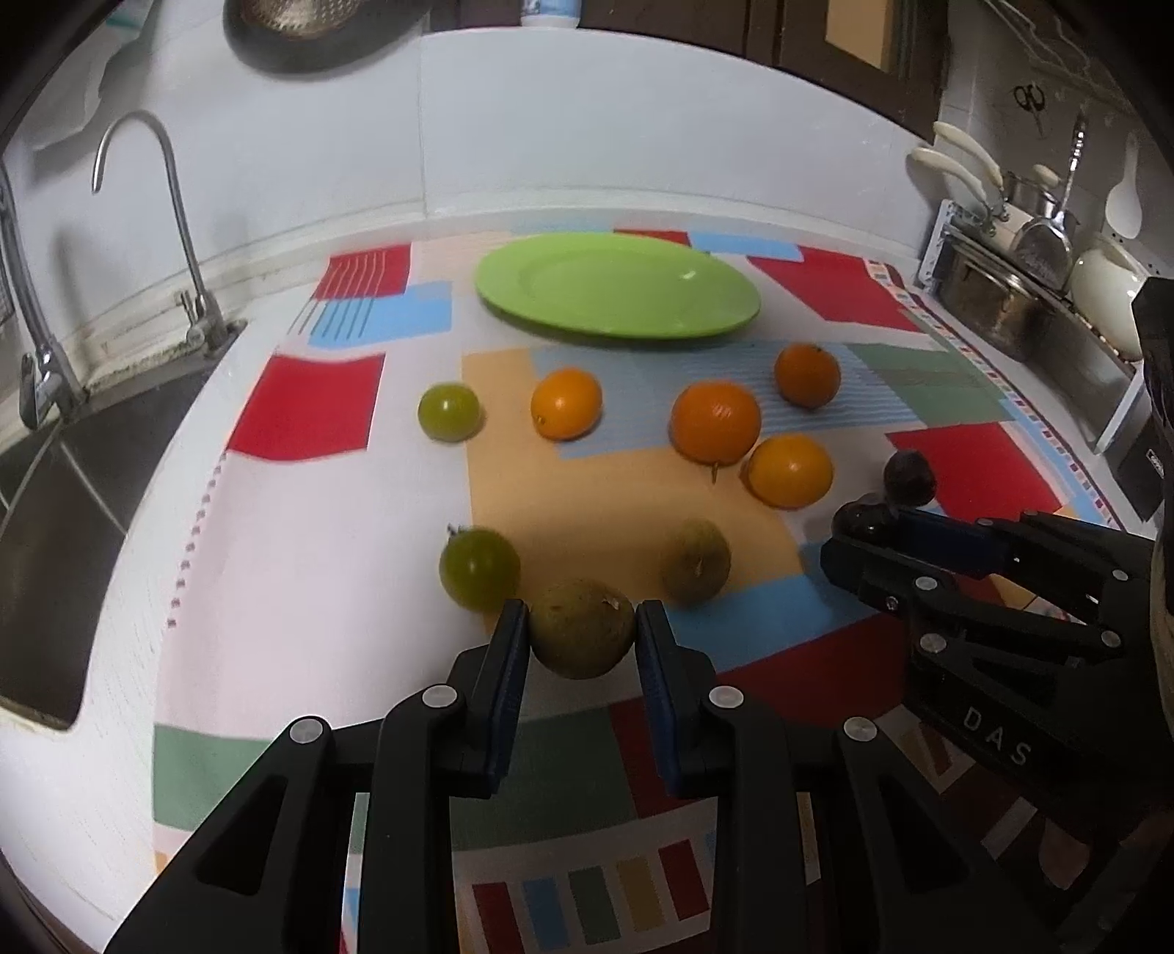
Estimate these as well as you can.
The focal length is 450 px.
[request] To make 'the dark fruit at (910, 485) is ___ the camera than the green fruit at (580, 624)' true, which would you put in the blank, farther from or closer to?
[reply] farther from
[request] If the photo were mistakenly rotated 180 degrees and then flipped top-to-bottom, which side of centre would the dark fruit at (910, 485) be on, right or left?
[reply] left
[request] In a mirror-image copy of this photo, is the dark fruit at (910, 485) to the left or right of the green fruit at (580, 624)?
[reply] left
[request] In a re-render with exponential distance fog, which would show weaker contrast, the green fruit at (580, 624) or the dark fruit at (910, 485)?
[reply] the dark fruit
